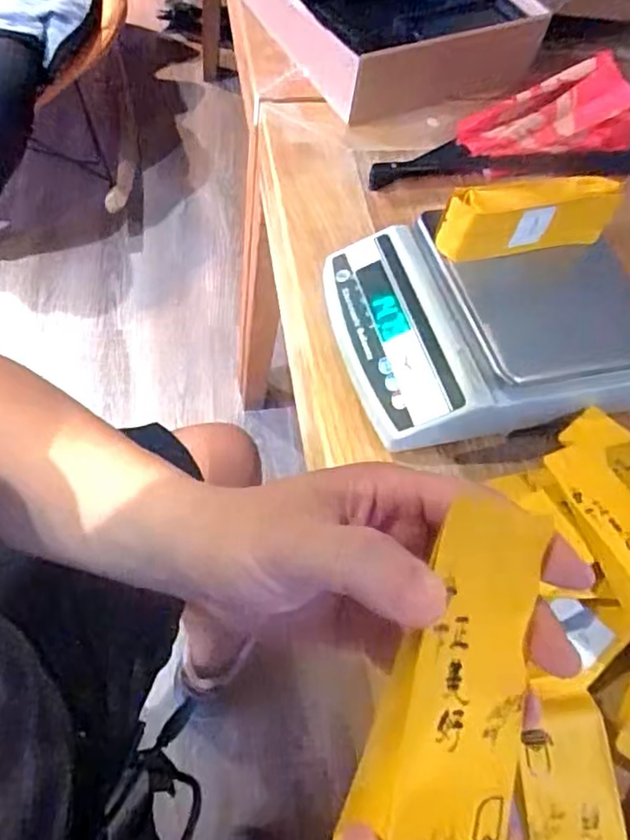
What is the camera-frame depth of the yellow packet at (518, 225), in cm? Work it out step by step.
Edge pixels: (437, 227), (620, 202)
Physical size parallel to the image plane ≈ 14.8 cm
Size in the image = √((620 − 437)² + (227 − 202)²) = 185 px
Focal length ≈ 640 px
Depth = focal length × physical size / size in the image = 640 × 14.8 / 185 = 51.2 cm
